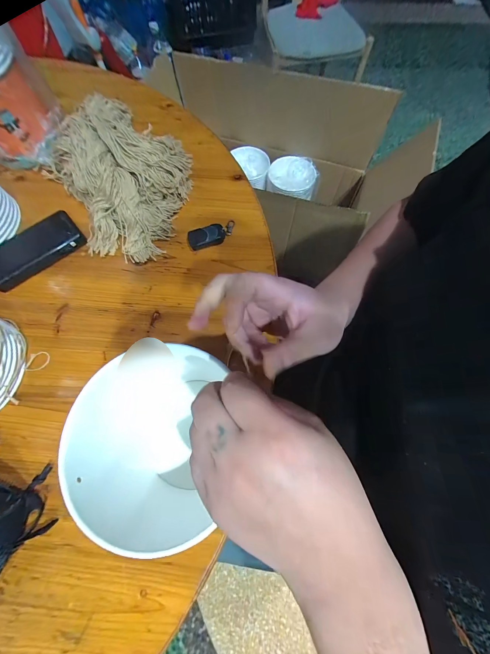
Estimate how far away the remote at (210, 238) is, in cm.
45.0
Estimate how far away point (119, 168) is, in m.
0.392
